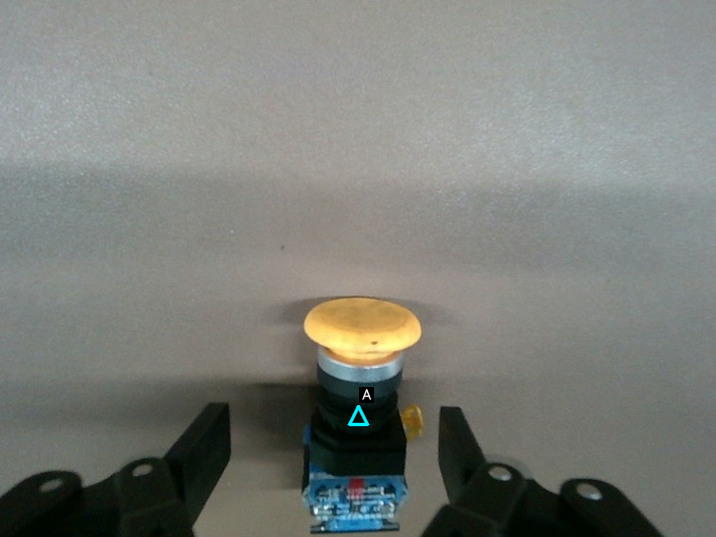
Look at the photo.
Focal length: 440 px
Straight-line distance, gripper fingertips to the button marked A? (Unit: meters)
0.03
